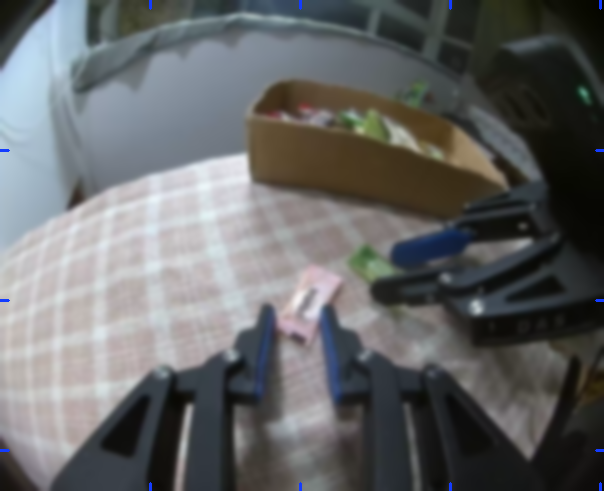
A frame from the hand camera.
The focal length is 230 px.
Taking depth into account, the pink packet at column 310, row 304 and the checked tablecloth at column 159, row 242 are 117 millimeters apart.
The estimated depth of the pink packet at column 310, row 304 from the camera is 133 millimeters.
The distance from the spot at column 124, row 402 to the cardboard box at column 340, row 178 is 198 millimeters.
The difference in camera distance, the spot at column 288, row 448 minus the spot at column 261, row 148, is -87 millimeters.
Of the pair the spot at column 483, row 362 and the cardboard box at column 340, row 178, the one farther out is the cardboard box at column 340, row 178.
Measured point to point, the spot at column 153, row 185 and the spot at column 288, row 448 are 232 millimeters apart.
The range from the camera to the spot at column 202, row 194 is 184 millimeters.
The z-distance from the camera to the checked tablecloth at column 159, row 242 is 150 millimeters.
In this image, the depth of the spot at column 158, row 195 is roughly 180 millimeters.
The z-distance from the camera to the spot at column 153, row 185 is 187 millimeters.
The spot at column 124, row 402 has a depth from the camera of 48 millimeters.
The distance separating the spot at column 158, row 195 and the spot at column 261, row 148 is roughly 102 millimeters.
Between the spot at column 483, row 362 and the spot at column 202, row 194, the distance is 260 millimeters.
